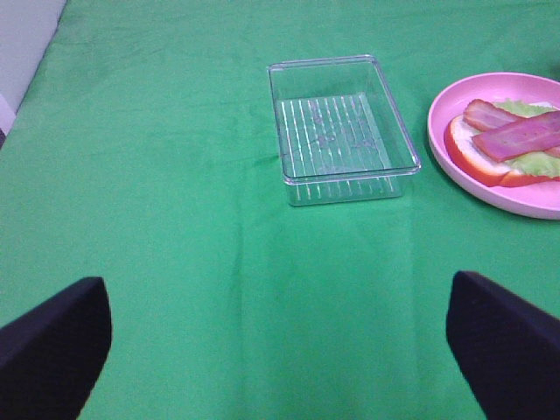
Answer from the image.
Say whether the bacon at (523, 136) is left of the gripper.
No.
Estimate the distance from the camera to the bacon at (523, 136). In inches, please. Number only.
18.1
